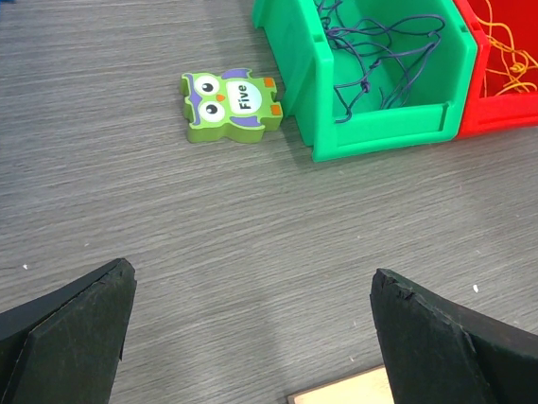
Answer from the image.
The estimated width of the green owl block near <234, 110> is 0.069 m.
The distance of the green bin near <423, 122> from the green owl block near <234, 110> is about 0.137 m.
